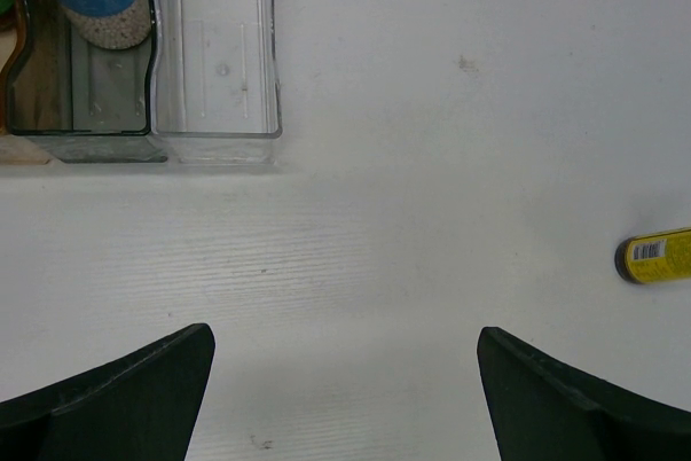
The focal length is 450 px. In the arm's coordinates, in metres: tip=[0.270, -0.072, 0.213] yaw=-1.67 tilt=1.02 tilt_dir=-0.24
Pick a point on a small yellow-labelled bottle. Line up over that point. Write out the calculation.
Small yellow-labelled bottle: at (685, 252)
Where the gripper would land: (299, 335)
Gap right in the picture: about 0.280 m
Gap up in the picture: about 0.062 m
Picture right, in the arm's axes = (cos(yaw), sin(yaw)) = (cos(-1.67), sin(-1.67)) = (-0.099, -0.995)
Picture up, in the arm's axes = (-sin(yaw), cos(yaw)) = (0.995, -0.099)
Move = gap right * picture right + gap up * picture up = 0.280 * (-0.099, -0.995) + 0.062 * (0.995, -0.099) = (0.034, -0.285) m
Target = tip + move = (0.270, -0.072) + (0.034, -0.285) = (0.304, -0.357) m
Length of the move = sqrt(0.034^2 + (-0.285)^2) = 0.287 m
Already lined up (within 0.02 m)? 0.287 >= 0.02, so no
